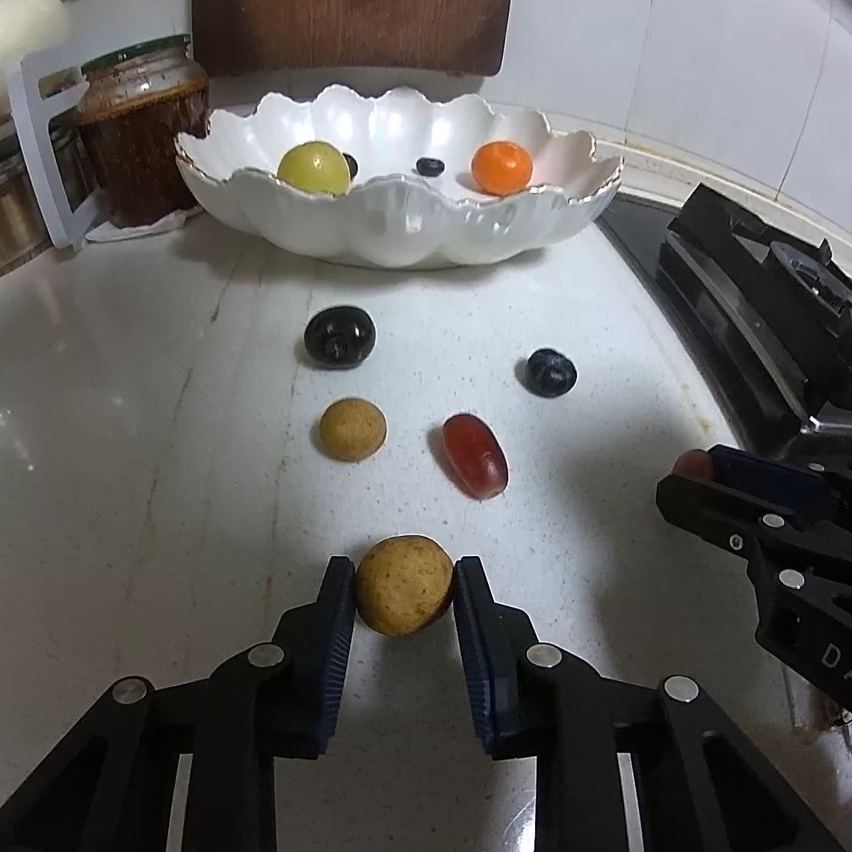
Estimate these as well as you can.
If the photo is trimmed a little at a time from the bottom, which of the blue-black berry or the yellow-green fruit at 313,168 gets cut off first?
the blue-black berry

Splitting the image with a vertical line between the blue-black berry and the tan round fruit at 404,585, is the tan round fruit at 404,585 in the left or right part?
left

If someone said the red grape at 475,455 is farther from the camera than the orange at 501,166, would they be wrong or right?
wrong

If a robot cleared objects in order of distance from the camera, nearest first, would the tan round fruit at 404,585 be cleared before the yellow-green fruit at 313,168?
yes

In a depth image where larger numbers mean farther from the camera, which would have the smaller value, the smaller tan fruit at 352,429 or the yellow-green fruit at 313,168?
the smaller tan fruit

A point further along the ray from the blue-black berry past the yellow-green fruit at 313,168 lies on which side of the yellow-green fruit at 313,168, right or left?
left

